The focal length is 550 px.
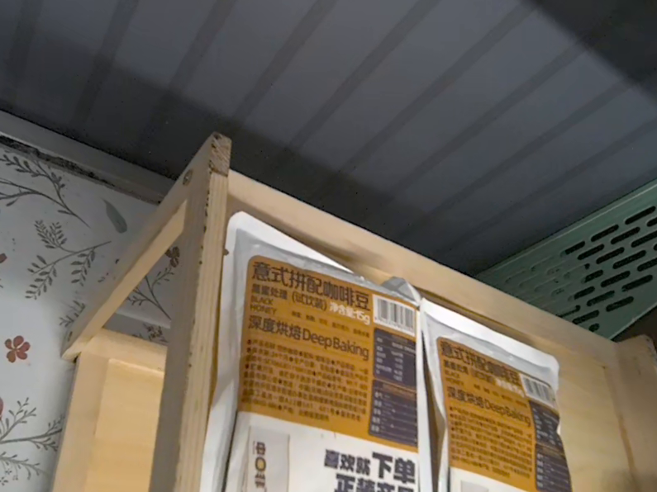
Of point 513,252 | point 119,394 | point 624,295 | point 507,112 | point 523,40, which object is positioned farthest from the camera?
point 513,252

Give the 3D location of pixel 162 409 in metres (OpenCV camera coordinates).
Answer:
(-0.054, 0.050, 0.172)

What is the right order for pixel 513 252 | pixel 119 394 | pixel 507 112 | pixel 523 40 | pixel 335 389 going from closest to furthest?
pixel 335 389
pixel 119 394
pixel 523 40
pixel 507 112
pixel 513 252

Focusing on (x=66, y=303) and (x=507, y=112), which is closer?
(x=66, y=303)

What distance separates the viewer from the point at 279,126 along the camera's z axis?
0.47 m

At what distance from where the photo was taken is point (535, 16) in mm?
402

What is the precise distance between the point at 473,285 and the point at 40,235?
0.980 feet

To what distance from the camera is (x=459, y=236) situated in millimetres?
618

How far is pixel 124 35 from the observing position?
38.8 cm

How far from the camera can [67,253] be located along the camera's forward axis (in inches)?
15.47

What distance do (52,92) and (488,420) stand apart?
0.39 meters

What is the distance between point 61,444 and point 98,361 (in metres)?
0.06

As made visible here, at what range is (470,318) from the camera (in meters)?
0.30

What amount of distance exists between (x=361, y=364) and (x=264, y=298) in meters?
0.04

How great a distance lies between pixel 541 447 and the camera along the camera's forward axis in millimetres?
263

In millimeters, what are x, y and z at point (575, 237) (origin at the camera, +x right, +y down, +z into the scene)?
(236, -6, 591)

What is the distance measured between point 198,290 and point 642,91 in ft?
1.34

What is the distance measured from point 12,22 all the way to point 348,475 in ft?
1.21

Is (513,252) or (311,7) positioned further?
(513,252)

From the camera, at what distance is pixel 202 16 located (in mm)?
380

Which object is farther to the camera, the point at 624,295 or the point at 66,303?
the point at 624,295

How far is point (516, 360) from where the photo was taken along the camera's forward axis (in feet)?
0.92

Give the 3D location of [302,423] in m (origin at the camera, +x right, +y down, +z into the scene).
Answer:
(-0.010, 0.056, 0.185)
